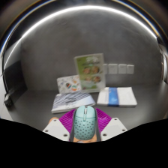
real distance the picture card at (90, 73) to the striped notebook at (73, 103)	26 centimeters
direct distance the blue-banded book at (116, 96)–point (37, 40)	100 centimeters
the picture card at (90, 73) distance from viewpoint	51 centimeters
